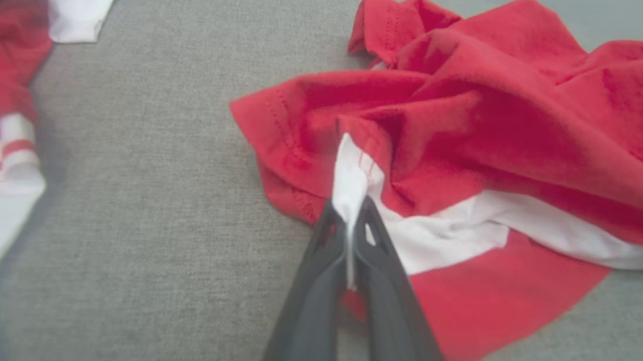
Distance of the grey counter at (164, 160) from the lens? ~143 mm.
What's the depth to the red shorts at (527, 127)? ~106 mm.
how much deeper in the frame is point (78, 66) than point (259, 327) ~54 mm.
Point (220, 156) vs point (78, 266): is the first one farther from the camera? Yes.
